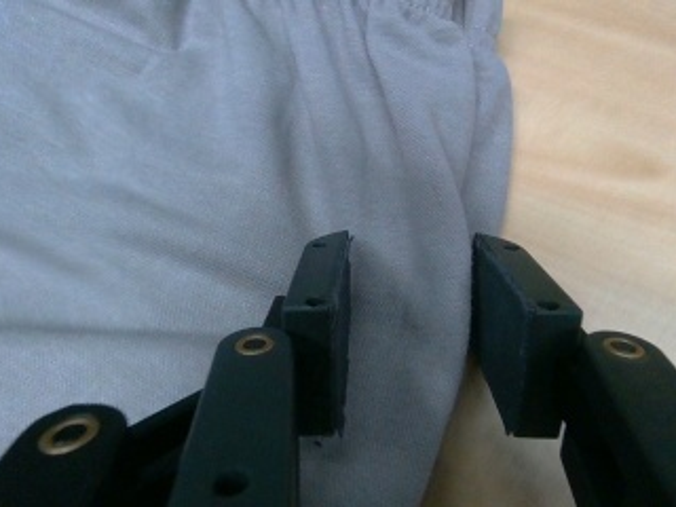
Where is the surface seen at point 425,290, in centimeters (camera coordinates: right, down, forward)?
(1.8, 0.8, 9.4)

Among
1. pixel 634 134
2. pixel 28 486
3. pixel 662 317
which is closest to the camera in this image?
pixel 28 486

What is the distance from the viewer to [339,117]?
127 millimetres

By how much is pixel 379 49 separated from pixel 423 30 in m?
0.018

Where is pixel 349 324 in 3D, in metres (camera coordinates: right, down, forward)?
(0.003, 0.014, 0.093)

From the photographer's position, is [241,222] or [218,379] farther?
[241,222]

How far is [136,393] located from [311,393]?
0.042 meters

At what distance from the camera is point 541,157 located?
5.08 inches

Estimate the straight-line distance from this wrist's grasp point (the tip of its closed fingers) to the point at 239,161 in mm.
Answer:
52

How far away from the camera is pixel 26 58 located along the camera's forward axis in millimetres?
164

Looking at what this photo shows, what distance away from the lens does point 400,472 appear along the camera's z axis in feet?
0.264

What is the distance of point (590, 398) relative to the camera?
2.44 inches

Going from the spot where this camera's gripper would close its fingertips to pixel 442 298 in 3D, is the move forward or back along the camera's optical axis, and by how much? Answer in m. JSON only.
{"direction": "back", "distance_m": 0.019}

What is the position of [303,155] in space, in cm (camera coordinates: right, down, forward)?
(-0.9, -2.6, 12.1)

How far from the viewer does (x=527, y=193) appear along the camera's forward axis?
12.4 cm

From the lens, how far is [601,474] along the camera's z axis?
61 mm

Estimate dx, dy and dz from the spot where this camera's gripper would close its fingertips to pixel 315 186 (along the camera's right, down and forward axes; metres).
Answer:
(-0.021, -0.023, 0.002)

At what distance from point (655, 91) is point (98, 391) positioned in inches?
6.75

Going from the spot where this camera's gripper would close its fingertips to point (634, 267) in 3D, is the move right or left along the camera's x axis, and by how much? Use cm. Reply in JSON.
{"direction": "right", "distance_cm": 6.1}

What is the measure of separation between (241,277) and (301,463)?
4.1 centimetres

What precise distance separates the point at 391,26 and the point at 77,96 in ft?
0.343

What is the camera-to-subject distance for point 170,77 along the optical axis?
153 mm

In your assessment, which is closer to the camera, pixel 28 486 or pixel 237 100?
pixel 28 486

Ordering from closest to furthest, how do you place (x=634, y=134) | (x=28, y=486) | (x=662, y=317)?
(x=28, y=486), (x=662, y=317), (x=634, y=134)

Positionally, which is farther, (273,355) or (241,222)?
(241,222)

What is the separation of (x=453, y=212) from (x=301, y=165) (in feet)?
0.138

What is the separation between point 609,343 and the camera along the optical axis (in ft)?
0.218
